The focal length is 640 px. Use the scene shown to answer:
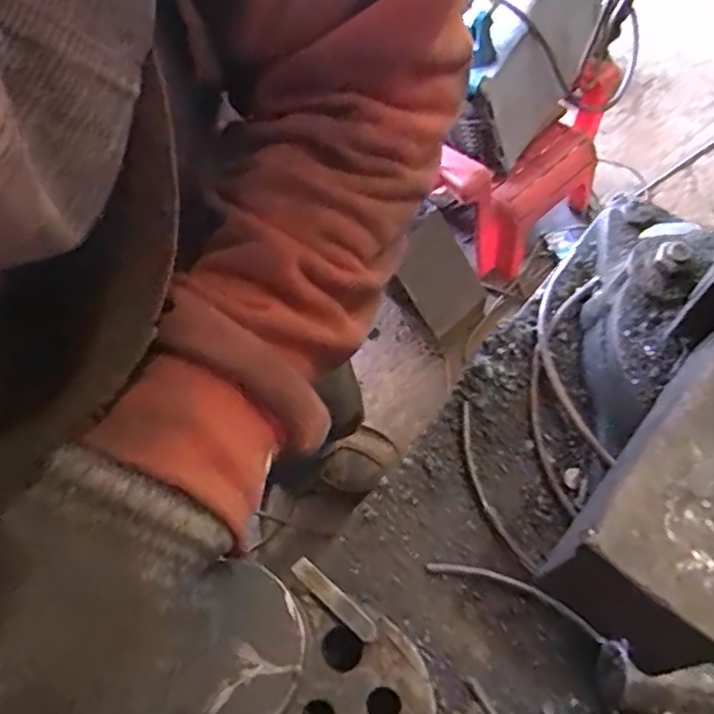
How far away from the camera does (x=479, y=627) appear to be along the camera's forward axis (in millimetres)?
351

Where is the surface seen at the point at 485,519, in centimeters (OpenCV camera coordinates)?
(7.5, 9.5, 37.2)

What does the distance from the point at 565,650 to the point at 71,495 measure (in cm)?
26.5

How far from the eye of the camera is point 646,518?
243mm

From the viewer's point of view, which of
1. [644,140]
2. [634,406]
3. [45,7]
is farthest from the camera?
[644,140]

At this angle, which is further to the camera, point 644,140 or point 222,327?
point 644,140

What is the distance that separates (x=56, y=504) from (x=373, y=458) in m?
1.036

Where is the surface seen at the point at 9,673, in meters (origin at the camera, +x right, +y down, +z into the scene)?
(-0.102, 0.093, 0.188)

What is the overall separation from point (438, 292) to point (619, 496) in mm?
1130

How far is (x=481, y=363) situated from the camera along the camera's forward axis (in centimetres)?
39.6

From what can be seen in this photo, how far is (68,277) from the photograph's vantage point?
0.270 metres

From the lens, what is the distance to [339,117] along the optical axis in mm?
265

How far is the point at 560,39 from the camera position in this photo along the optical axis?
115.3 cm

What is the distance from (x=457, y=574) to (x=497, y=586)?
0.075ft

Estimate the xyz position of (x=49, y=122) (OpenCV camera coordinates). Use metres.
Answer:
(-0.086, -0.066, 0.179)

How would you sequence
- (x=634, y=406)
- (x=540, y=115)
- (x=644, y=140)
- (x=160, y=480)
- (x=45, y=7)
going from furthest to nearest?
(x=644, y=140) → (x=540, y=115) → (x=634, y=406) → (x=160, y=480) → (x=45, y=7)

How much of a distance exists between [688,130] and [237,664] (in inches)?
68.38

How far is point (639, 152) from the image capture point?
1.533 meters

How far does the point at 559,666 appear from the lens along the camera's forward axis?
1.111 ft

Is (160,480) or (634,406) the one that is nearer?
(160,480)

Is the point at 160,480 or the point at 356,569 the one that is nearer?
the point at 160,480

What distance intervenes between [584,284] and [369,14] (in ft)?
0.818

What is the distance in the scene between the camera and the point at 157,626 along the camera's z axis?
22.1 centimetres
